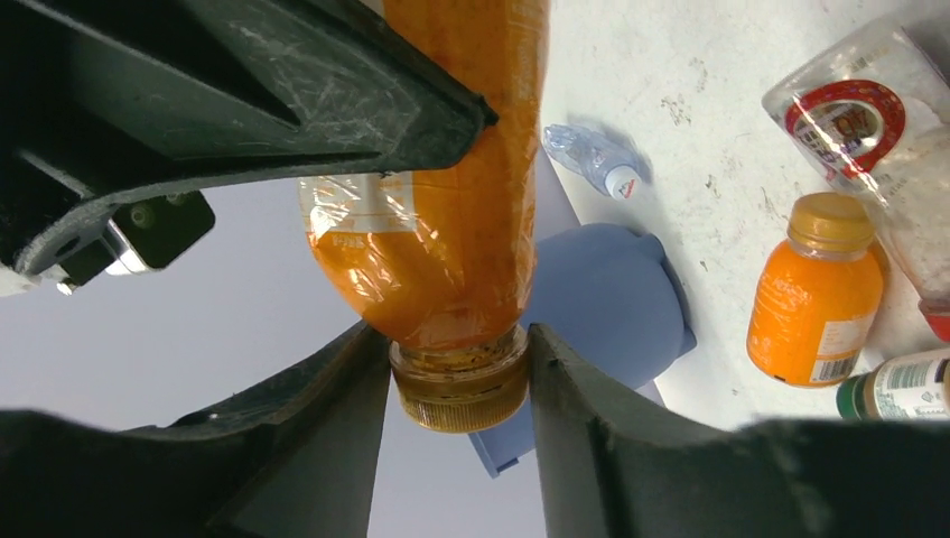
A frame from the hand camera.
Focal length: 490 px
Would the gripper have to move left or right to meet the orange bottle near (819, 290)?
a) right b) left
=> a)
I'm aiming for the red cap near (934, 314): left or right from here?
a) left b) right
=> b)
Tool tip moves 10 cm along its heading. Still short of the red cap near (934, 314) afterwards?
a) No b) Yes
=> a)
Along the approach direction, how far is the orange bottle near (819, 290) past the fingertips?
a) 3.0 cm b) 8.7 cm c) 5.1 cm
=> b)
